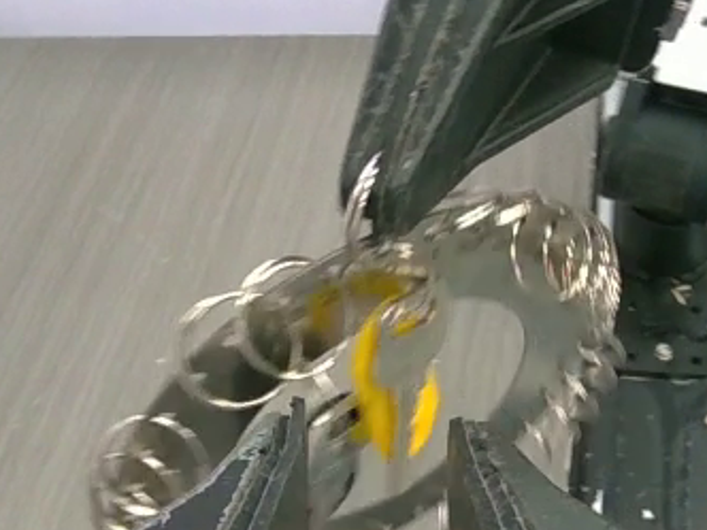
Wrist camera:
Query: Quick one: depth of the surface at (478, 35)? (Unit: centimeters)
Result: Roughly 14.5 centimeters from the viewpoint.
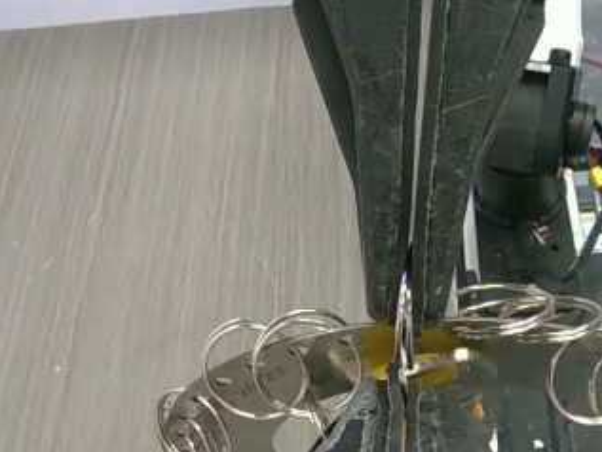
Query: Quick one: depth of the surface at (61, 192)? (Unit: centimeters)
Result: Roughly 66.1 centimeters from the viewpoint.
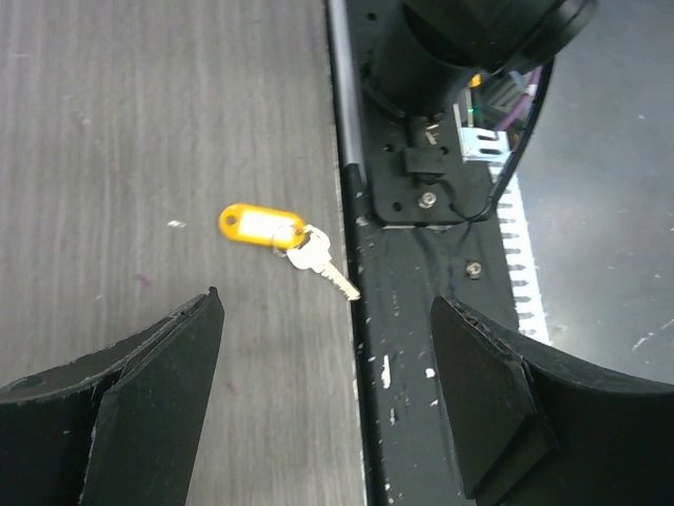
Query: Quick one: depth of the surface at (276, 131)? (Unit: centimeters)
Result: Roughly 25.5 centimeters from the viewpoint.
